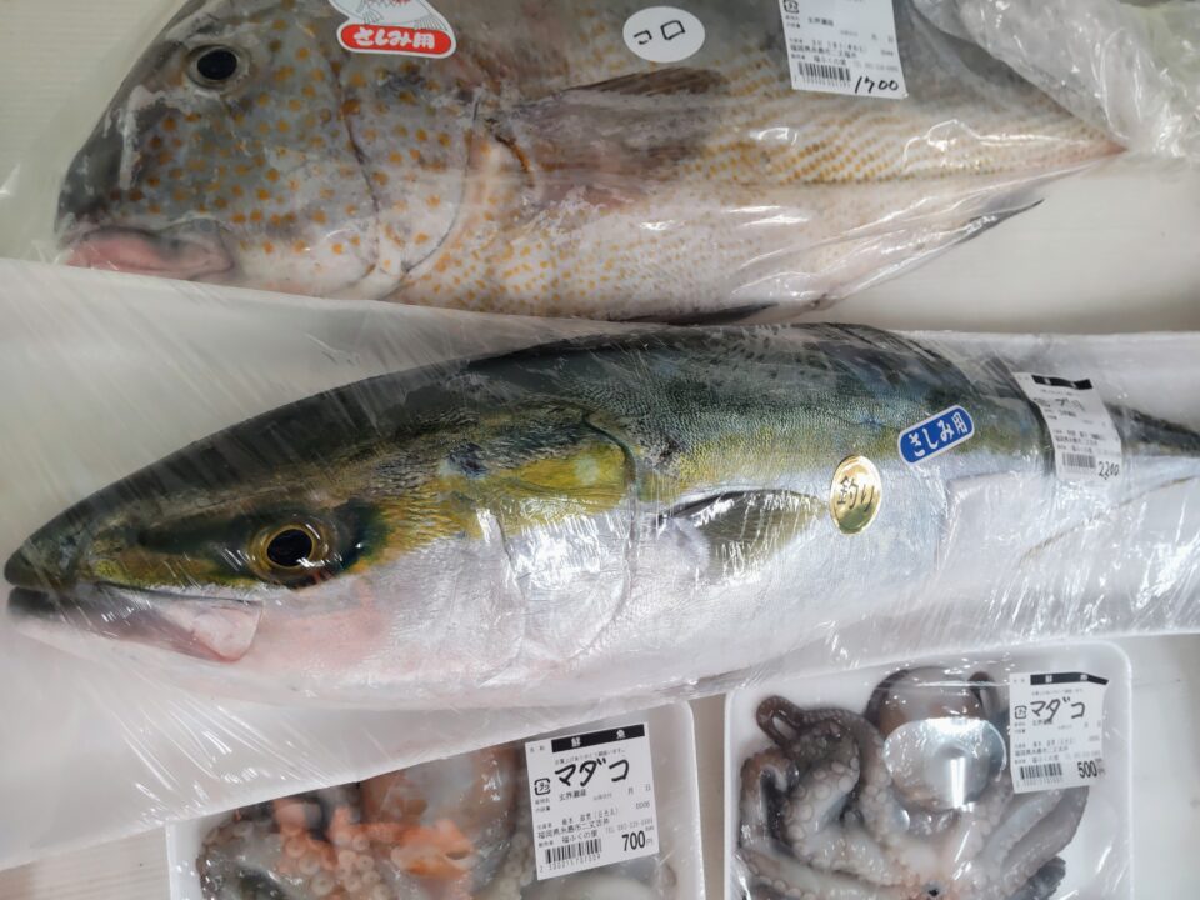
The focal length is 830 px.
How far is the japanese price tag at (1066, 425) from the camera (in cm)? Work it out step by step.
Edges: (1014, 373), (1120, 476)
Actual size ≈ 7.0 cm
Size in pixels = √((1120 − 1014)² + (476 − 373)²) = 148 px
Depth = focal length × actual size ÷ size in pixels = 830 × 7.0 ÷ 148 = 39.3 cm
